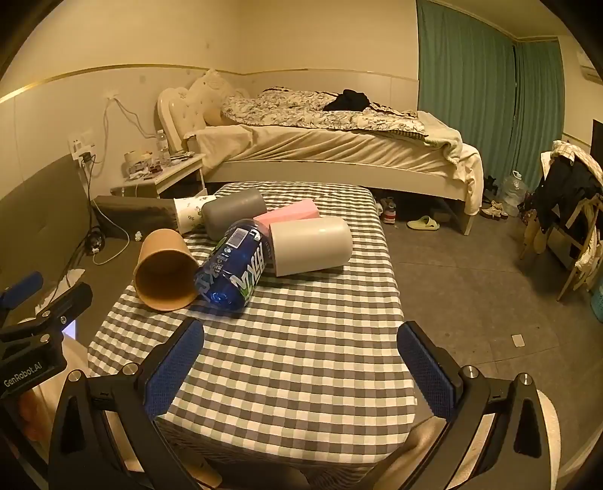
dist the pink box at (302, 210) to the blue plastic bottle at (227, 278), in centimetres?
16.1 centimetres.
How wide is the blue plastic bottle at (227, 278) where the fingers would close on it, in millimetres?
64 millimetres.
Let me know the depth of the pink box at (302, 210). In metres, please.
0.341 metres.
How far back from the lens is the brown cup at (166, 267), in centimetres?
30.4 centimetres.
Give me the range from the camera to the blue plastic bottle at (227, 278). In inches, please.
9.2 inches.
